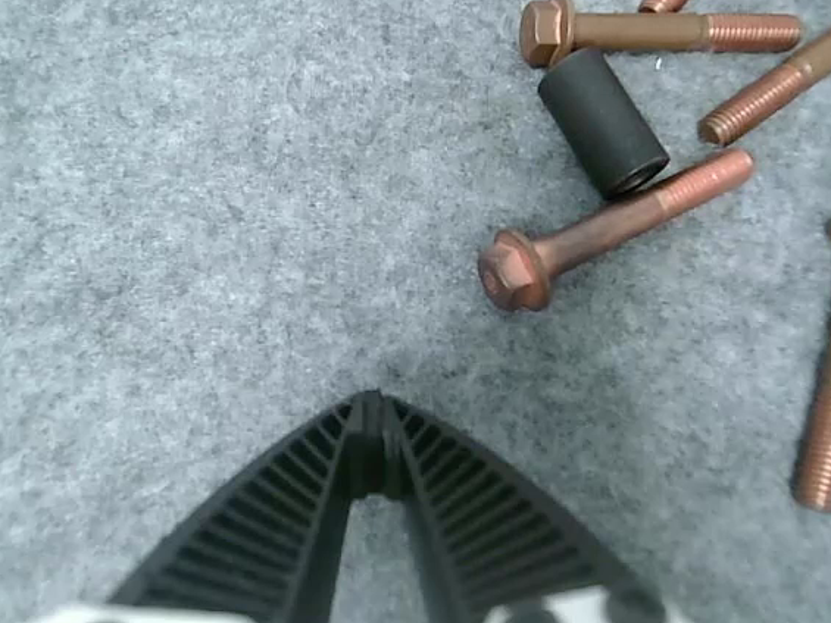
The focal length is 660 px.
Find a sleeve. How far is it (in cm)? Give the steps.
Pixel: (605, 118)
Edge pixels: (559, 62), (640, 186)
Span in pixels = sqrt((640 - 559)^2 + (186 - 62)^2) = 148 px
Actual span ≈ 3.6 cm
Distance = focal length * actual span / span in pixels = 660 * 3.6 / 148 = 16.1 cm
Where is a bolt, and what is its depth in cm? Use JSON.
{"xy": [616, 219], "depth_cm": 15.8}
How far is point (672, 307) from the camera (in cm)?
16.3
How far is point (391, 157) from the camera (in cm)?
17.2
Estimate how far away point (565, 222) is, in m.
0.168
